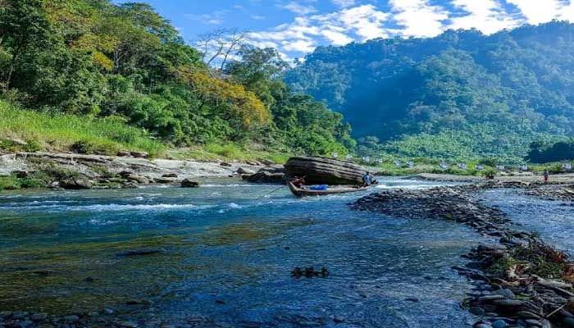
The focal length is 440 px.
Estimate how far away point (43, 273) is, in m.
8.180
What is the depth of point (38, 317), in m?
5.848
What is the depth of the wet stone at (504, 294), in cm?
664.5
